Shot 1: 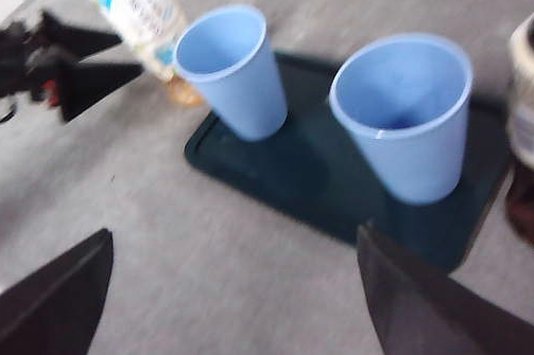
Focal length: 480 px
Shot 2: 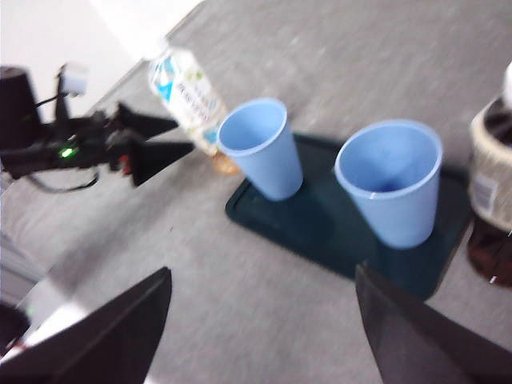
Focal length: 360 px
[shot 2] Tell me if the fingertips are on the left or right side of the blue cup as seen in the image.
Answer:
left
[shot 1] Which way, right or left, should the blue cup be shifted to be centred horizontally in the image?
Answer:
left
